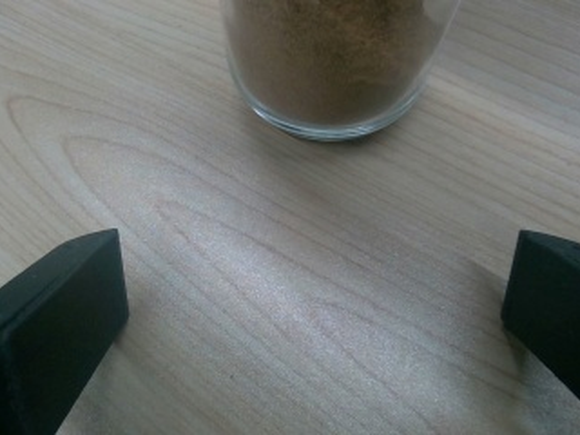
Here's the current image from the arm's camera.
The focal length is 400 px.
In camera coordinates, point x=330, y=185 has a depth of 0.096 m.
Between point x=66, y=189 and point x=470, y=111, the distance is 0.107 m.
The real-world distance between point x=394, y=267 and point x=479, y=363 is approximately 0.025 m.
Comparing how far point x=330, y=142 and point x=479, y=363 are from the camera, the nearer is point x=479, y=363.
